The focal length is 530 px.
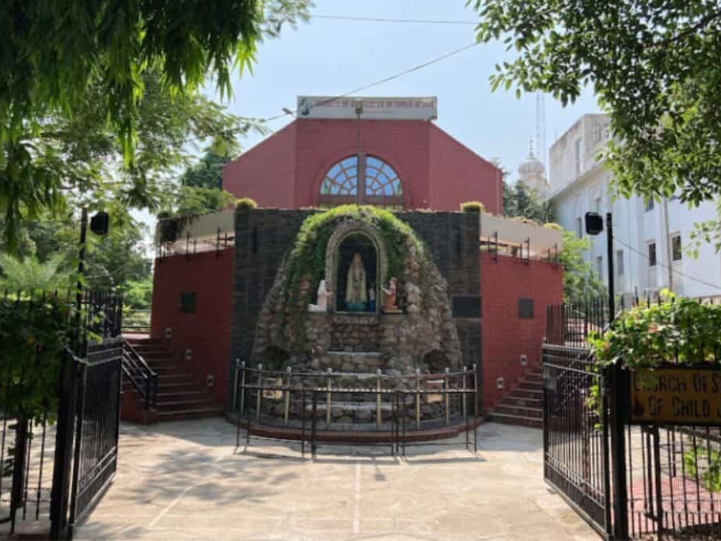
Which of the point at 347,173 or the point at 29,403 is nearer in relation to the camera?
the point at 29,403

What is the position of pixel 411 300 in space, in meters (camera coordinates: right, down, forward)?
(1.26, 0.75, 13.11)

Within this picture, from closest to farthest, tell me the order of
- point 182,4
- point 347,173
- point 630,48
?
point 182,4, point 630,48, point 347,173

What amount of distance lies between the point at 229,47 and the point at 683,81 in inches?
202

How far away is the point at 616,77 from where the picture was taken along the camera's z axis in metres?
5.86

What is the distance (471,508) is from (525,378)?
29.0ft

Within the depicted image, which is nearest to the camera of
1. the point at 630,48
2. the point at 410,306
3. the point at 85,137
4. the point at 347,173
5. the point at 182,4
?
the point at 182,4

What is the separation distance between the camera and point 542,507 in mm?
5974

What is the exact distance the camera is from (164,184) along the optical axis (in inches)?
485

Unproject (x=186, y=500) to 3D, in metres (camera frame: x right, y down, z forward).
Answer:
(-2.00, 2.64, 6.07)

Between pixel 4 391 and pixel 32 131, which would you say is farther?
pixel 4 391

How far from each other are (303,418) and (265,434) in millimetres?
2440

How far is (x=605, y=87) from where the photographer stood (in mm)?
5911

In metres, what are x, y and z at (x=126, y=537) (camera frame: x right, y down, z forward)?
(-2.14, 2.43, 4.83)

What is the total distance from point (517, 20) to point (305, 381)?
8.69 metres

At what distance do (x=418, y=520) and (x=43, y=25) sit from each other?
527 centimetres

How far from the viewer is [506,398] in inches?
531

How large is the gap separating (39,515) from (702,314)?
6.55m

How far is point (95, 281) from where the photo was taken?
27.3 metres

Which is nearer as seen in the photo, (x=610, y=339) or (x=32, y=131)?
(x=32, y=131)

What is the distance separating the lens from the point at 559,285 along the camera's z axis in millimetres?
16140

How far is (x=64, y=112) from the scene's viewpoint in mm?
3604

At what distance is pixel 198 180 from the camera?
30362 mm
